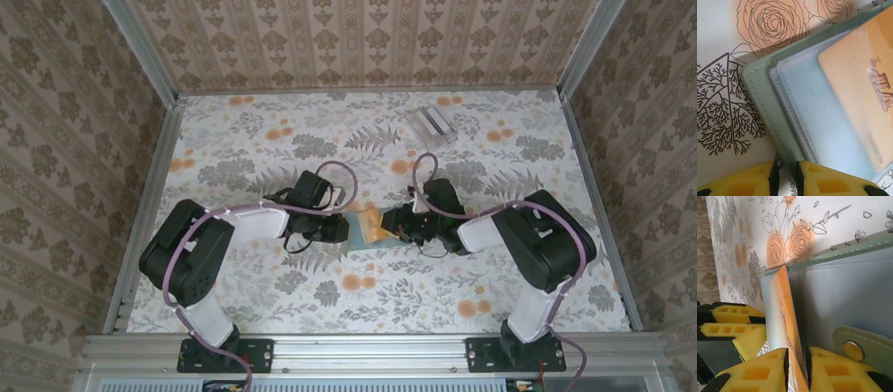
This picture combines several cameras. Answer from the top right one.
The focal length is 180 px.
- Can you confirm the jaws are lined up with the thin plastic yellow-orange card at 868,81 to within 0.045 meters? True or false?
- False
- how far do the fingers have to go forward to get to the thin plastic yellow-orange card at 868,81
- The thin plastic yellow-orange card at 868,81: 0.026 meters.
